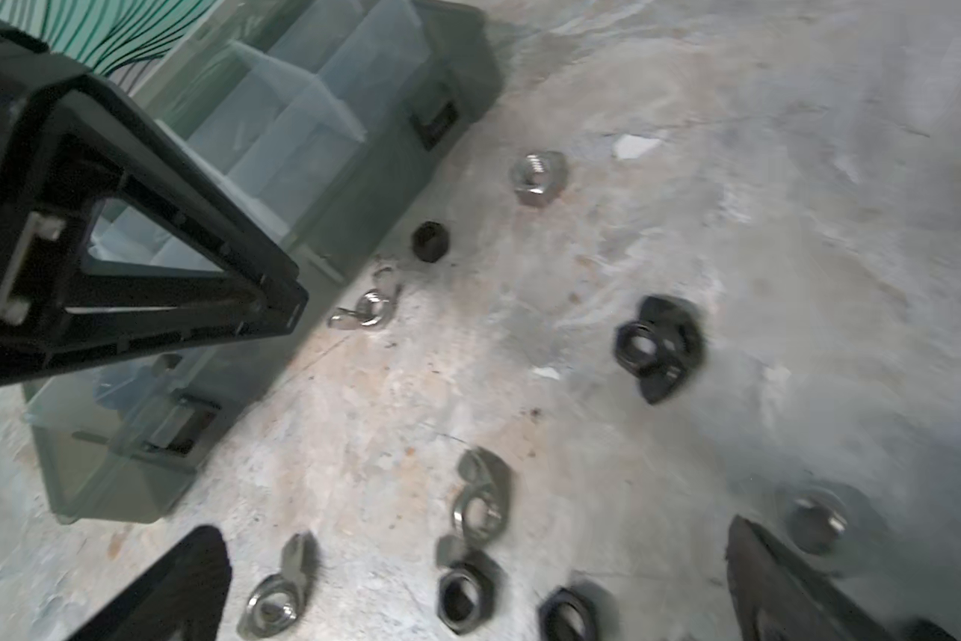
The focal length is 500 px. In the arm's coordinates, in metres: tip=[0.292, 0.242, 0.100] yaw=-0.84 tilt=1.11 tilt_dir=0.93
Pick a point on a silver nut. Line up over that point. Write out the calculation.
Silver nut: at (538, 173)
Where the gripper would land: (570, 585)
Gap right in the image ≈ 0.004 m
Gap up in the image ≈ 0.168 m
Image right, in the arm's axes = (cos(yaw), sin(yaw)) = (cos(-0.84), sin(-0.84)) = (0.667, -0.745)
Image up, in the arm's axes = (-sin(yaw), cos(yaw)) = (0.745, 0.667)
Move = gap right × image right + gap up × image up = 0.004 × (0.667, -0.745) + 0.168 × (0.745, 0.667) = (0.128, 0.109) m
Target = tip + move = (0.292, 0.242) + (0.128, 0.109) = (0.420, 0.351) m
Length of the move = √(0.128² + 0.109²) = 0.168 m
Lined up to begin with (within 0.02 m)? 0.168 ≥ 0.02, so no
